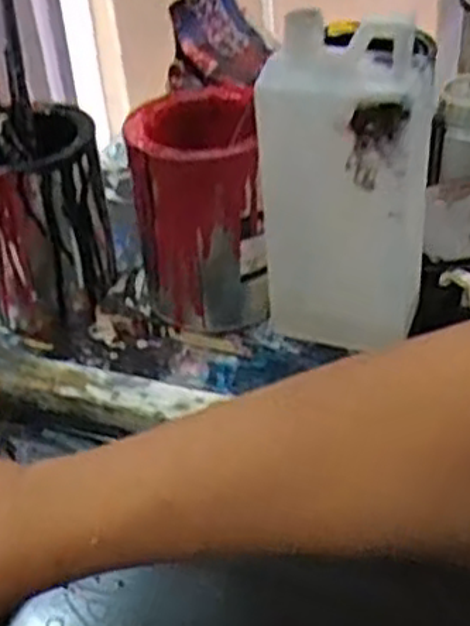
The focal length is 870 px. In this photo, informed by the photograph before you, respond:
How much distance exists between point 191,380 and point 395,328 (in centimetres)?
14.9

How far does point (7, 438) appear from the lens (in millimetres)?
569

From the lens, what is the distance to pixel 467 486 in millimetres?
324

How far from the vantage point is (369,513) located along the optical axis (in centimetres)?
33.8

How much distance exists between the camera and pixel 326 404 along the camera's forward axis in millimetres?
346

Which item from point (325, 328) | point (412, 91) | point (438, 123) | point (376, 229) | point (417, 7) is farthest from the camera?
point (417, 7)

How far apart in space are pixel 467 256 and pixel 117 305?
0.865 ft

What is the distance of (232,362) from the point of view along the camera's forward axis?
62.6cm

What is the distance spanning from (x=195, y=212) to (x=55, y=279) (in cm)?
12.9

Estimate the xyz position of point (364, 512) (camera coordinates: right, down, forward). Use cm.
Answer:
(5.0, 7.7, 33.8)

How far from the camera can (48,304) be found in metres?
0.65

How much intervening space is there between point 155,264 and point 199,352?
72mm

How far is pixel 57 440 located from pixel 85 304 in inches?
5.35

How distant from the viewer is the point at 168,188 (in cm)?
57.5

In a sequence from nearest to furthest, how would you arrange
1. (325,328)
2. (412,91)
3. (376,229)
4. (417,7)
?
1. (412,91)
2. (376,229)
3. (325,328)
4. (417,7)

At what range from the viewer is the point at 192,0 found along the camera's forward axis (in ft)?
2.18

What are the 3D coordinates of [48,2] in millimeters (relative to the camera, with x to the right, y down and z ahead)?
(-458, -764, 2126)

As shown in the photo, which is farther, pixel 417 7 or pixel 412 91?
pixel 417 7

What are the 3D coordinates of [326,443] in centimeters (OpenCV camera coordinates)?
(3.6, 5.1, 34.3)

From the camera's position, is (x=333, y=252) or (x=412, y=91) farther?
(x=333, y=252)

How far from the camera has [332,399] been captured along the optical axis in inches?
13.67

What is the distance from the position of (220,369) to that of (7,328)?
0.582 ft
